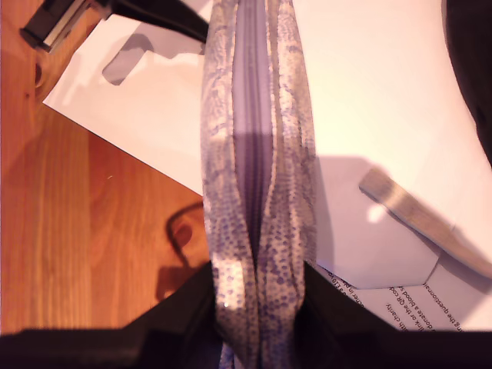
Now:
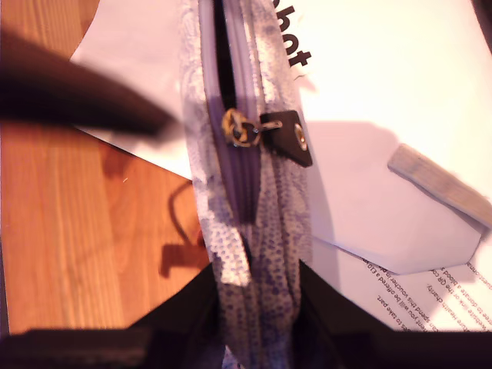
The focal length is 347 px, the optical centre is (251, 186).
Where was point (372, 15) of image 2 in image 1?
[356, 49]
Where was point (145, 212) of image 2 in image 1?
[125, 210]
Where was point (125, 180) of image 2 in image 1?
[110, 177]
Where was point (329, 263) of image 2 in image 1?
hidden
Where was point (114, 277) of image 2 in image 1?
[86, 271]
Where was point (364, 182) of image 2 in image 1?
[335, 200]
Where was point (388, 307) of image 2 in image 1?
hidden
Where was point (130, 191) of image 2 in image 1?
[113, 188]
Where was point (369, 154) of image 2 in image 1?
[342, 174]
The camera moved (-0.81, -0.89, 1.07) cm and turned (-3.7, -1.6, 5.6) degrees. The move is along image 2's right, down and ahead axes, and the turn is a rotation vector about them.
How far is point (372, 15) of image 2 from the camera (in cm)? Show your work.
Same point in image 1: (356, 49)
Lens distortion: small
Corrected for the turn = (356, 49) rotated by (3.7, 1.6, -5.6) degrees = (354, 11)
Parallax in x = 354 − 372 = -18 px
Pixels from centre = 354 − 251 = 103 px
Depth = (focal length × move right − pixels from centre × move ahead) / parallax = (347 × (-0.81) − 103 × 1.07) / (-18) = (-281.07 − 110.21) / (-18) = -391.28 / (-18) = 21.7 cm
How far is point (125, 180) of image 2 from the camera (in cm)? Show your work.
Same point in image 1: (110, 177)
Lens distortion: small
Corrected for the turn = (110, 177) rotated by (3.7, 1.6, -5.6) degrees = (120, 168)
Parallax in y = 168 − 180 = -12 px
Pixels from centre = 168 − 186 = -18 px
Depth = (focal length × move down − pixels from centre × move ahead) / parallax = (347 × (-0.89) − (-18) × 1.07) / (-12) = (-308.83 − (-19.26)) / (-12) = -289.57 / (-12) = 24.1 cm
